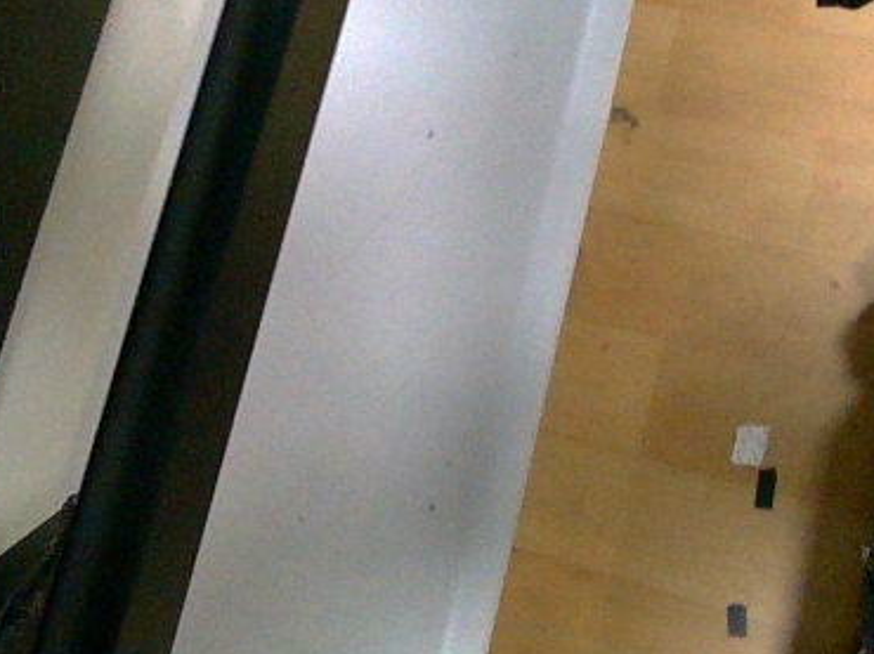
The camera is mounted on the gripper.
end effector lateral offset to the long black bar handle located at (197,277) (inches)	left: 1
